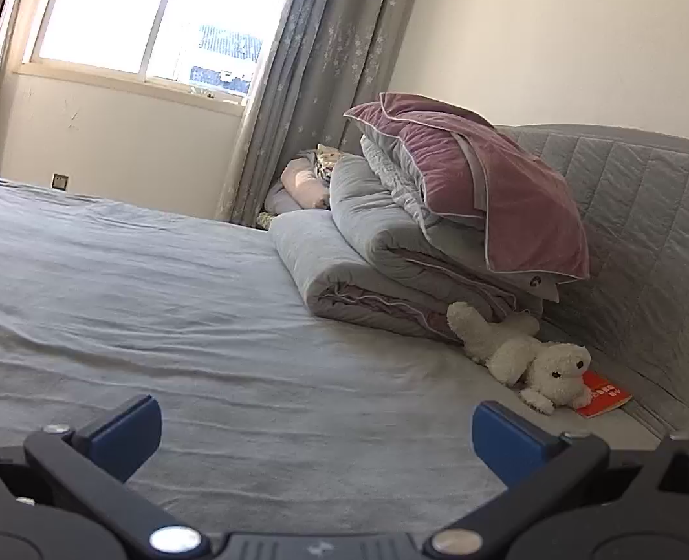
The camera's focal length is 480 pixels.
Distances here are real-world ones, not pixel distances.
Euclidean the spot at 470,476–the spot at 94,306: 0.6 meters.
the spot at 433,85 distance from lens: 2.2 meters.
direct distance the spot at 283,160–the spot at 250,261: 1.5 meters.
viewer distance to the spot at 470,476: 0.6 meters.
